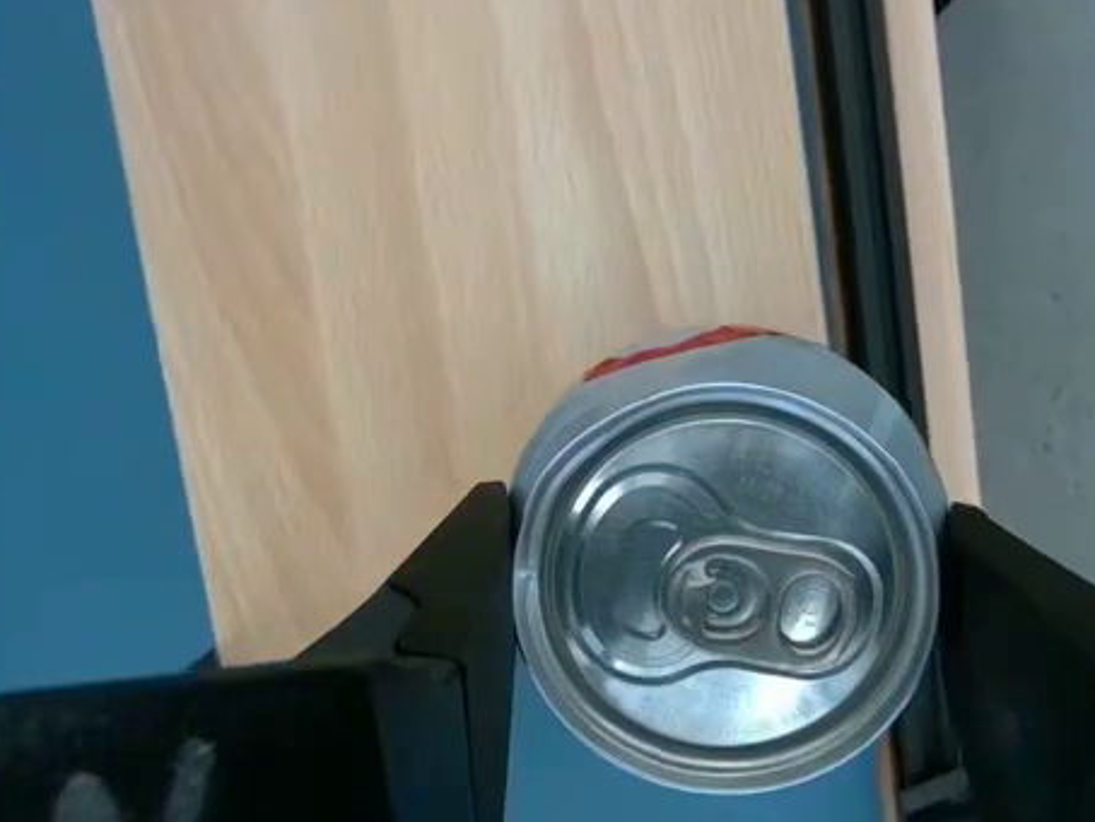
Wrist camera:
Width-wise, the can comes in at five centimetres.
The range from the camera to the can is nine centimetres.
